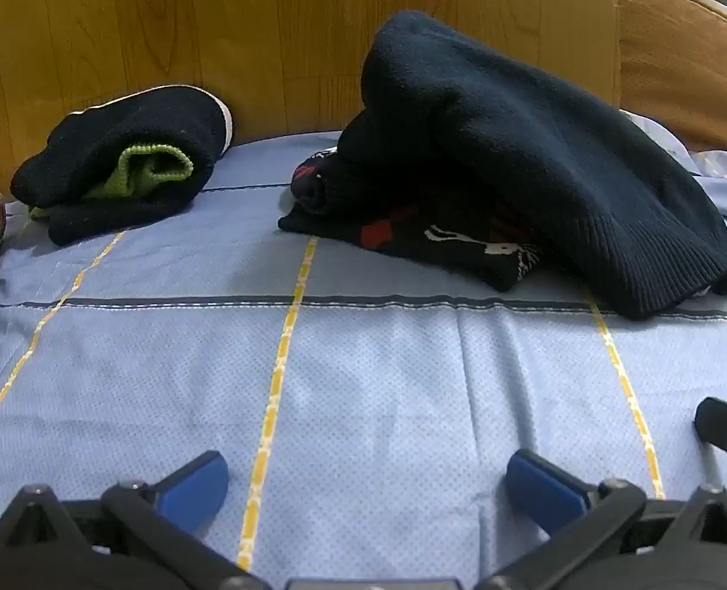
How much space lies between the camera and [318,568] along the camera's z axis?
0.115 meters

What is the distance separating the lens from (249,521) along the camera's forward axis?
128mm

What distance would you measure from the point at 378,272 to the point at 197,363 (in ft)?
0.349

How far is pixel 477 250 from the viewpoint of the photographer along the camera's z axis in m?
0.234

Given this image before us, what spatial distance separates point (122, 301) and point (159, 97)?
233 mm

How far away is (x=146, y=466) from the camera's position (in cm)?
14.3

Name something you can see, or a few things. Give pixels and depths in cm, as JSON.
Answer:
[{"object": "wooden headboard", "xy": [241, 28], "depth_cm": 40.9}, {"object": "green cuff", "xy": [136, 165], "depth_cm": 30.7}, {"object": "blue checked bedsheet", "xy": [373, 374], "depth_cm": 18.2}]

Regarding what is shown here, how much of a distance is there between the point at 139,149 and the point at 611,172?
0.319 meters

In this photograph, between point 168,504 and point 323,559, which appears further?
point 323,559

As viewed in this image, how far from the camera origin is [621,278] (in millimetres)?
204

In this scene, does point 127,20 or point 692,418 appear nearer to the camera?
point 692,418

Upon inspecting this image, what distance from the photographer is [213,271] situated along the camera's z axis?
24.9 cm

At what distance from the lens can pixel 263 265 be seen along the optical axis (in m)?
0.251

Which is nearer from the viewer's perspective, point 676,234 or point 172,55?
point 676,234

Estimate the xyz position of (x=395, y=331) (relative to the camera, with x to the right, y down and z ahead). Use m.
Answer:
(0.015, 0.017, 0.203)

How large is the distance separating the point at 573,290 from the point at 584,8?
0.429 meters

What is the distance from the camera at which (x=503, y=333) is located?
0.200 m

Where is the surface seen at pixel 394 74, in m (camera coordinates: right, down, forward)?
(0.015, -0.112, 0.206)
